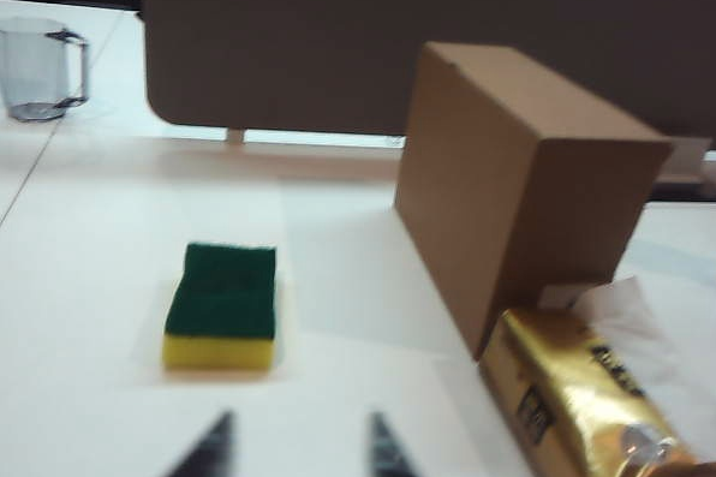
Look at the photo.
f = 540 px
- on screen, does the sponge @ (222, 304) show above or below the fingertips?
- In the shot, the sponge @ (222, 304) is above the fingertips.
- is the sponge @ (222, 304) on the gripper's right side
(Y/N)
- N
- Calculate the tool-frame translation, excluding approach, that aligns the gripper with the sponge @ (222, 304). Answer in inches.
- The gripper should go 3.3 in to the left and 6.1 in down.
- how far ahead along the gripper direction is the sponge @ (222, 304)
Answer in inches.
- The sponge @ (222, 304) is 9.1 in ahead.
